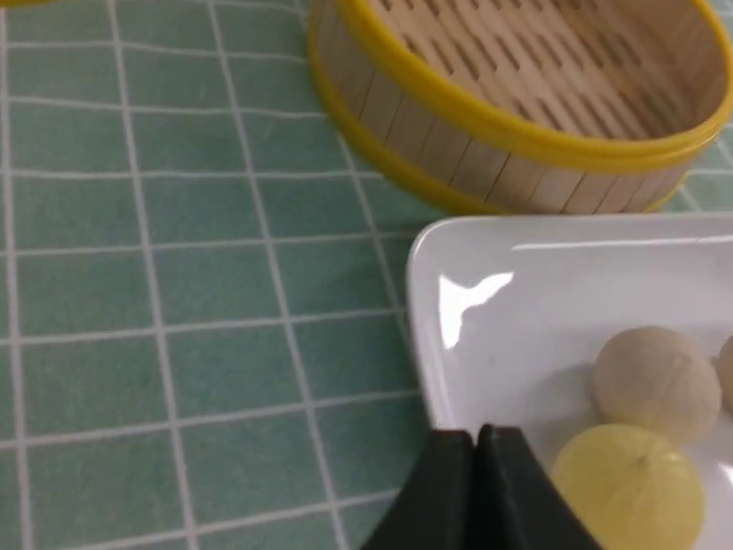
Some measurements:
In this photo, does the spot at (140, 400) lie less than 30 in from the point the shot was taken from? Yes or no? yes
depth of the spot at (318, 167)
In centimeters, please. I'd say 40.2 cm.
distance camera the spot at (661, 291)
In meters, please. I'd estimate 0.391 m.
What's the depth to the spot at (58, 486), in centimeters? I'd say 28.6 cm.
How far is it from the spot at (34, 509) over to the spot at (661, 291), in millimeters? It comes to 275 mm.
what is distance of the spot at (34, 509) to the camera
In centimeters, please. The depth is 28.0 cm.
